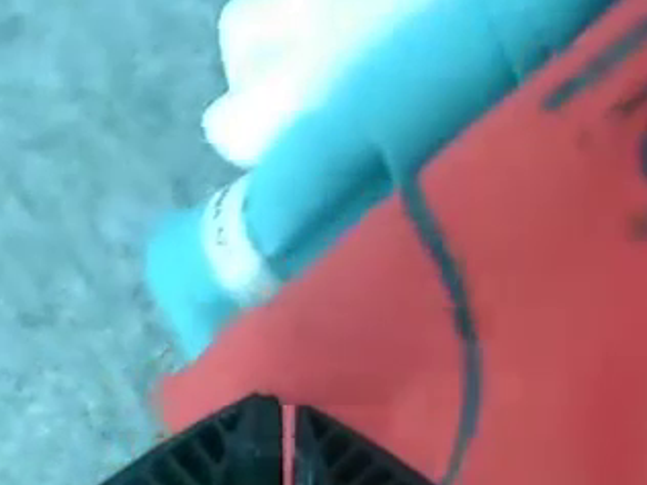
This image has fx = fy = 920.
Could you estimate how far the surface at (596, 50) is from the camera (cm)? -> ~11.0 cm
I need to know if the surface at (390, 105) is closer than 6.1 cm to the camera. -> nope
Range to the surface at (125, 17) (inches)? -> ~6.5 in
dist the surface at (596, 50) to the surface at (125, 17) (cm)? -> ~8.8 cm
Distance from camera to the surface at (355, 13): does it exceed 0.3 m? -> nope
